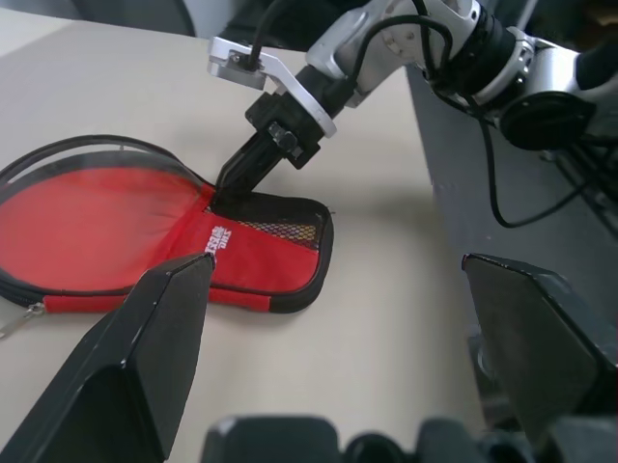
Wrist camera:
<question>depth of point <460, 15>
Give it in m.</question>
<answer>About 0.259 meters.</answer>
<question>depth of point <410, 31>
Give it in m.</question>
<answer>About 0.270 meters.</answer>
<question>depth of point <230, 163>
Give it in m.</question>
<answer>About 0.320 meters.</answer>
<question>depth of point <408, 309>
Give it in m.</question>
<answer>About 0.284 meters.</answer>
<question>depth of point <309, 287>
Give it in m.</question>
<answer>About 0.264 meters.</answer>
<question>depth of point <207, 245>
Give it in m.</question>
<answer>About 0.279 meters.</answer>
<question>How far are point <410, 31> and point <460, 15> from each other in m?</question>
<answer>About 0.033 meters.</answer>
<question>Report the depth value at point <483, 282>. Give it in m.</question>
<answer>About 0.093 meters.</answer>
